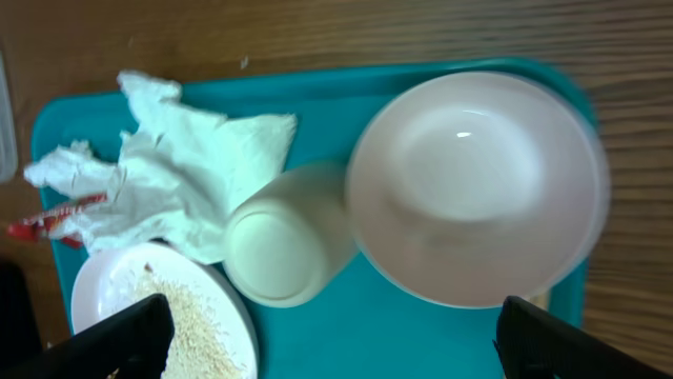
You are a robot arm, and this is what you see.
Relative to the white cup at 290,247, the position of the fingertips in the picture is lower.
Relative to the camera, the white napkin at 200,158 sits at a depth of 245 millimetres.
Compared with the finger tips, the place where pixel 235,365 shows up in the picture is lower.
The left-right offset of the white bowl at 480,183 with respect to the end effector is 89 millimetres right.
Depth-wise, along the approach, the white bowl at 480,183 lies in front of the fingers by 119 millimetres.
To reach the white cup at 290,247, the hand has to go left.
